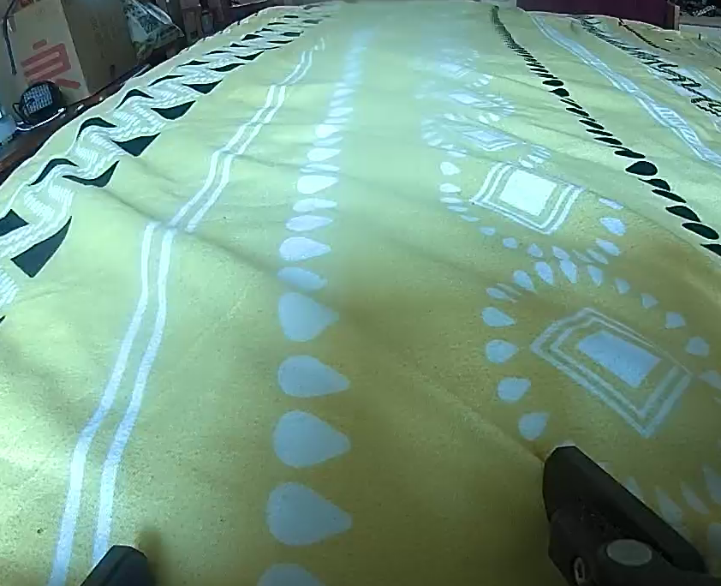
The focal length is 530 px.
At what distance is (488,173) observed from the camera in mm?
250

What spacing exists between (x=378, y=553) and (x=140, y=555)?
0.169 feet

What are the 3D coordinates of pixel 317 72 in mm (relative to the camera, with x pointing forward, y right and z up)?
(478, -42, 215)

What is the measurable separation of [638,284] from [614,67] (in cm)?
52.4

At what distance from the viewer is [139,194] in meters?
0.268

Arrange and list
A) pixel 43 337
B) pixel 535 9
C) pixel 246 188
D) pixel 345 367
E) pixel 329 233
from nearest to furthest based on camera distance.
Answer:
pixel 345 367 < pixel 43 337 < pixel 329 233 < pixel 246 188 < pixel 535 9

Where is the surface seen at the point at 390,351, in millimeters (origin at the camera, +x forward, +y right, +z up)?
(149, 8, -17)

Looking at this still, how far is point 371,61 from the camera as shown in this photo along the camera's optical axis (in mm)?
506

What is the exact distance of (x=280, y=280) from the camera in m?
0.178

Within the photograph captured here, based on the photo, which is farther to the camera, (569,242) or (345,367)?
(569,242)

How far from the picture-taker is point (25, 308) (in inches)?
7.32

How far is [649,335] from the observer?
150 mm

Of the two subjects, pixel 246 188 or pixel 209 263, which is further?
pixel 246 188

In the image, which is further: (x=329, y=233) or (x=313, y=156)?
(x=313, y=156)

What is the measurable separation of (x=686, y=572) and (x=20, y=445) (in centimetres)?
16.5

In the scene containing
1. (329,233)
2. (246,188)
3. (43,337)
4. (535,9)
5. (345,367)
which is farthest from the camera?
(535,9)

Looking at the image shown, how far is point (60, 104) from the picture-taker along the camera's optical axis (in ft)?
3.962

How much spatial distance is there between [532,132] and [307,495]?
0.938 ft

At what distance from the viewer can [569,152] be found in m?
0.295

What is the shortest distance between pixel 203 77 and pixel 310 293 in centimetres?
42.9

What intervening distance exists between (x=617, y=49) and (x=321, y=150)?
0.648 m

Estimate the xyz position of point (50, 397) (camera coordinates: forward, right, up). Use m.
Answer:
(0.143, -0.098, -0.028)

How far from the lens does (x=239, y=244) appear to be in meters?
0.205
